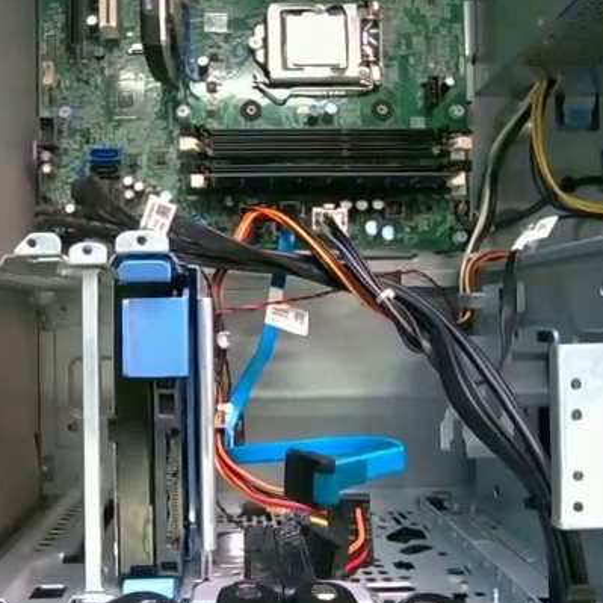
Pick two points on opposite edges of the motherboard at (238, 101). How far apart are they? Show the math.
Real size ≈ 24.3 cm
Edge pixels: (40, 101), (467, 101)
Size in pixels = 467 - 40 = 427 px
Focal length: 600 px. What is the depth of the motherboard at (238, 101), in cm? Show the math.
Depth = focal length * real size / size in pixels = 600 * 24.3 / 427 = 34.1 cm
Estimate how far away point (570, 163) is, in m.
0.353
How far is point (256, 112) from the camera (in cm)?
33.8
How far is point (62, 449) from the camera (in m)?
0.346
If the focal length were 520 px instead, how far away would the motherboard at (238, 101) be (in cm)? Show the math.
Depth = focal length * real size / size in pixels = 520 * 24.3 / 427 = 29.6 cm
